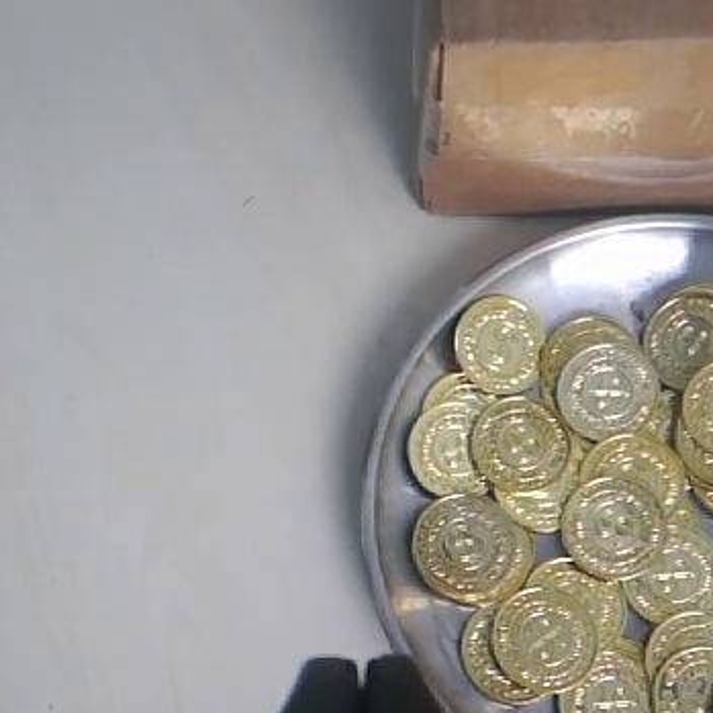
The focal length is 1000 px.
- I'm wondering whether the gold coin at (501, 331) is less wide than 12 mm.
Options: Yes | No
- No
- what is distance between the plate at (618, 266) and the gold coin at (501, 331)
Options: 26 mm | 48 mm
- 48 mm
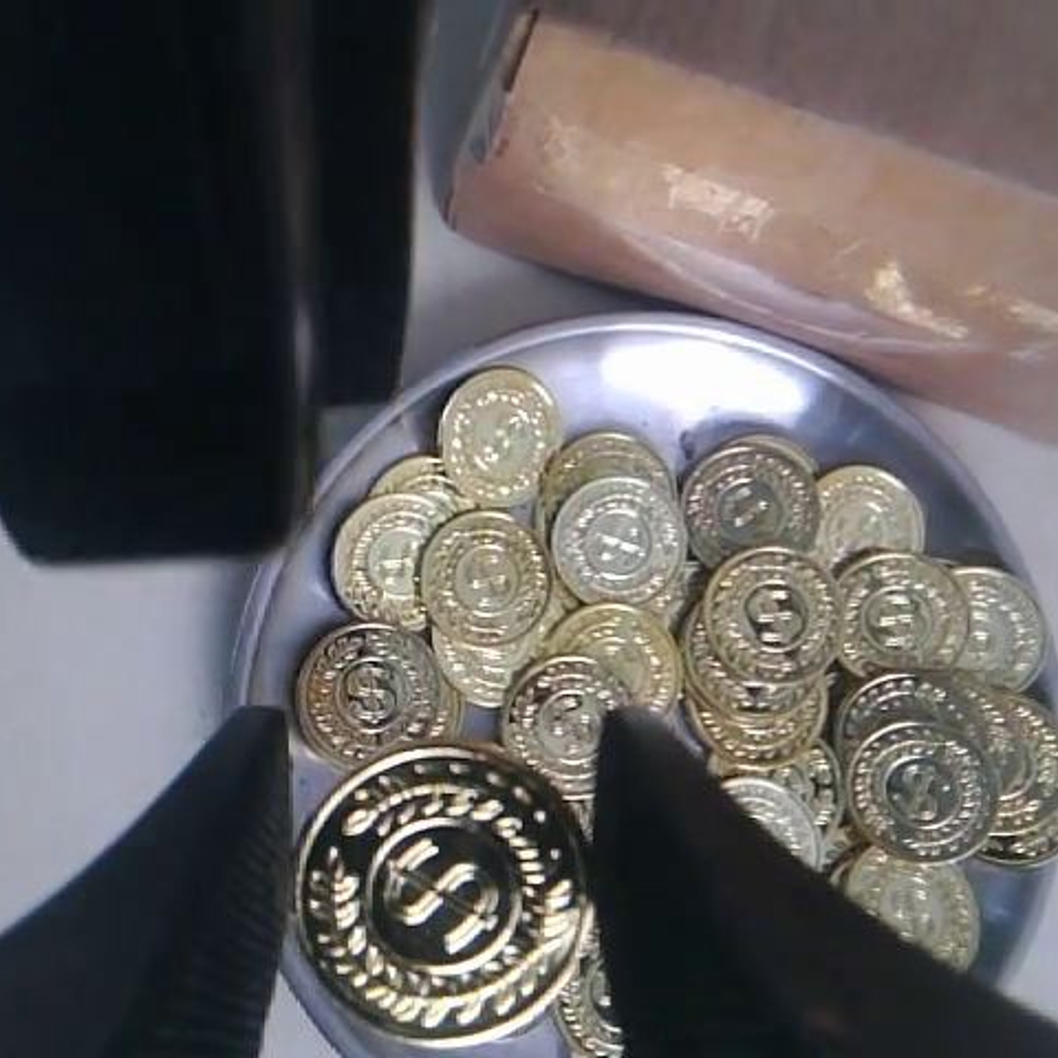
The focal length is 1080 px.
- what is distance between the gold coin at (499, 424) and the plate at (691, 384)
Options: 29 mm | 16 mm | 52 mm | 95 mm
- 52 mm
